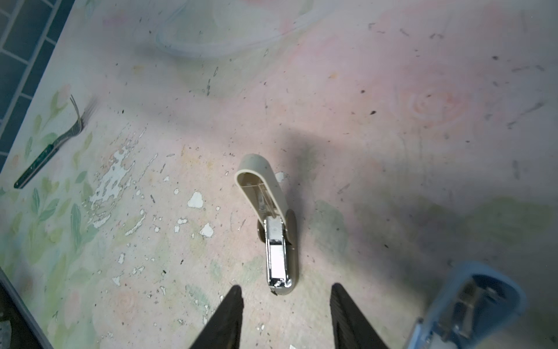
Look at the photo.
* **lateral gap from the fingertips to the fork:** left by 33.4 cm
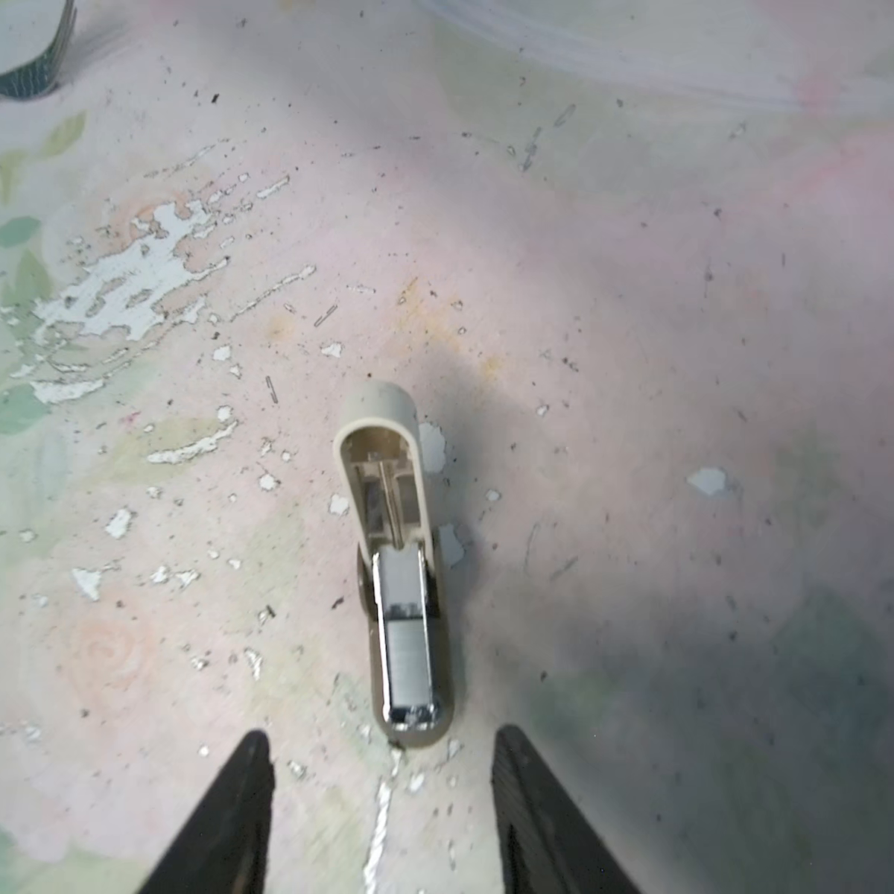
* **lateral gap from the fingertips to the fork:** left by 17.8 cm
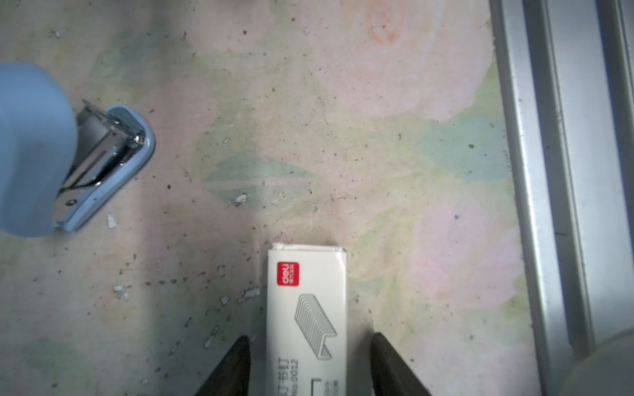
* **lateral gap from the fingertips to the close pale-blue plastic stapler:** left by 8.3 cm
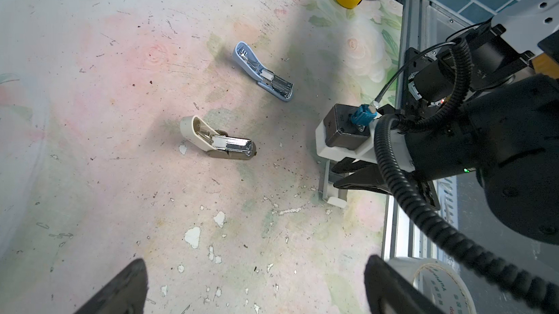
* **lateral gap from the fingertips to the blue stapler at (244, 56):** left by 1.1 cm
